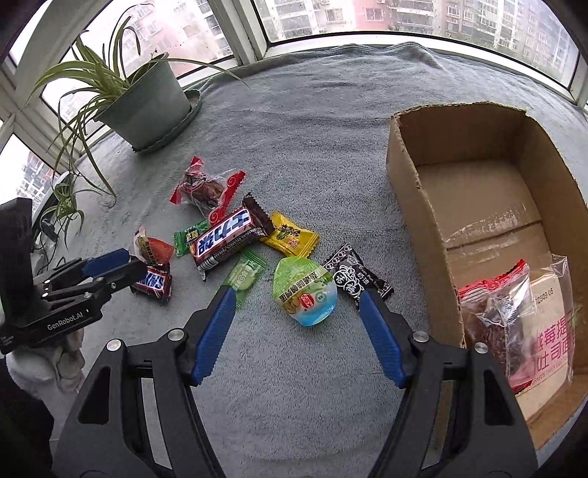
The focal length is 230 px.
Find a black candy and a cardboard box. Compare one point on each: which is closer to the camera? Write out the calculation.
Black candy: at (355, 274), depth ≈ 14.7 cm
Cardboard box: at (415, 206), depth ≈ 12.0 cm
Comparison: 12.0 < 14.7
Closer: cardboard box
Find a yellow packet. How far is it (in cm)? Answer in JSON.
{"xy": [290, 239], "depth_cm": 17.0}
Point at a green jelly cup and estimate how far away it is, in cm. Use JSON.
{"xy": [305, 291], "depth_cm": 14.1}
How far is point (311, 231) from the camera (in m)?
0.17
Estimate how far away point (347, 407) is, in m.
0.12
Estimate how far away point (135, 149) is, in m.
0.29
